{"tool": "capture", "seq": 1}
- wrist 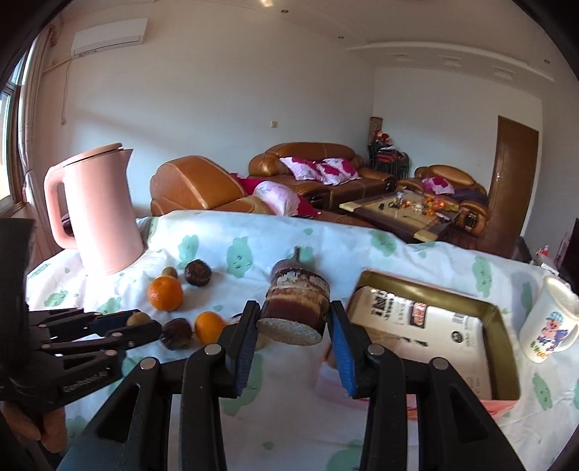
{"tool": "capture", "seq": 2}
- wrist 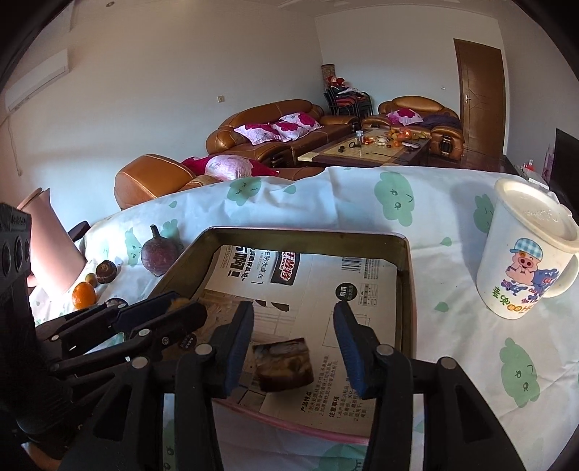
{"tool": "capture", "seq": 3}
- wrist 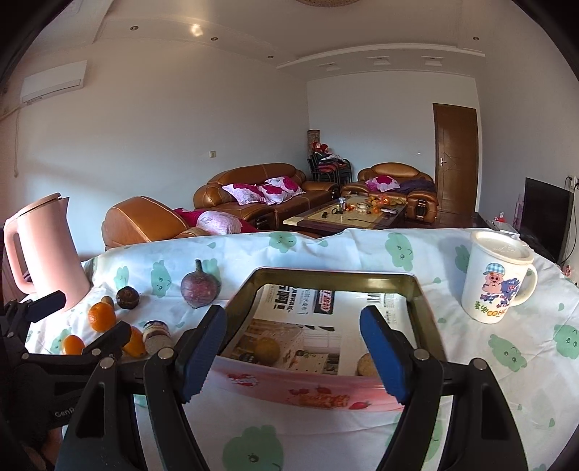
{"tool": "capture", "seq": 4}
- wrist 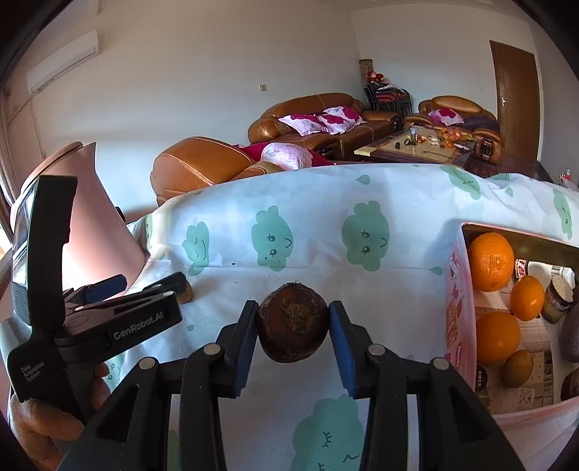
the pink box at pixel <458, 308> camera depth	0.11m
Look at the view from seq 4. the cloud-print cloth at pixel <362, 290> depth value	0.17m
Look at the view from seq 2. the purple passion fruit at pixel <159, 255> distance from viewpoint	0.24m
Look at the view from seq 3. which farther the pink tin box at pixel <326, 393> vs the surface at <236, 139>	the surface at <236, 139>
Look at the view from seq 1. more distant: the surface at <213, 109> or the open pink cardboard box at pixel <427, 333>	the surface at <213, 109>
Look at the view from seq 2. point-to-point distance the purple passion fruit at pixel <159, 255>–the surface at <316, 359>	0.21m
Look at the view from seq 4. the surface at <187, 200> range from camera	0.27m
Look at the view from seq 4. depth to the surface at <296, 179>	0.22m
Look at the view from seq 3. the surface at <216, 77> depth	2.28m
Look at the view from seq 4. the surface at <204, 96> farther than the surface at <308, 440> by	1.69m
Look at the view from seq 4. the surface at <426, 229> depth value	0.17m
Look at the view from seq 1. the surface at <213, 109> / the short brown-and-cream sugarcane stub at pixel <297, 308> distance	2.59m
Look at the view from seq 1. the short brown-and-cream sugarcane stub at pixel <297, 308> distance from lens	0.10m
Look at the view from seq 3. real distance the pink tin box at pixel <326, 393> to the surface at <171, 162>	2.73m
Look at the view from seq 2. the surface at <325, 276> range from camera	0.20m
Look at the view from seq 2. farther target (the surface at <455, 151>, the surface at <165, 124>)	the surface at <455, 151>
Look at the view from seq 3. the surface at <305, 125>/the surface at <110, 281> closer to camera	the surface at <110, 281>
